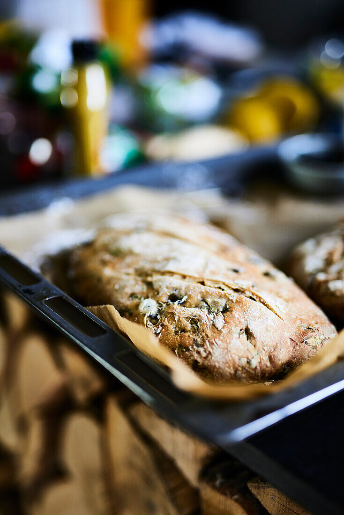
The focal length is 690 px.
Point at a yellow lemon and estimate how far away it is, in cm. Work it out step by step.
Pixel: (292, 103)
Edge pixels: (267, 81), (315, 123)
Size in the image = √((315 - 267)² + (123 - 81)²) = 64 px
True size ≈ 9.5 cm
Distance from the camera = focal length × true size / size in the image = 690 × 9.5 / 64 = 102.4 cm
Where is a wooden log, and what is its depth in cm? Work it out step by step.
Pixel: (174, 442)
Edge pixels: (131, 406), (203, 467)
Size in the image = √((203 - 131)² + (467 - 406)²) = 94 px
True size ≈ 7.4 cm
Distance from the camera = focal length × true size / size in the image = 690 × 7.4 / 94 = 54.3 cm
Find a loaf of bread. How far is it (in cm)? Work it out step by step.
Pixel: (200, 296)
Edge pixels: (85, 245), (320, 348)
Size in the image = √((320 - 85)² + (348 - 245)²) = 257 px
True size ≈ 18.8 cm
Distance from the camera = focal length × true size / size in the image = 690 × 18.8 / 257 = 50.5 cm
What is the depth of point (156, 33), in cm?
116.2
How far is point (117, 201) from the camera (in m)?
0.680
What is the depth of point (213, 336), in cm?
47.5
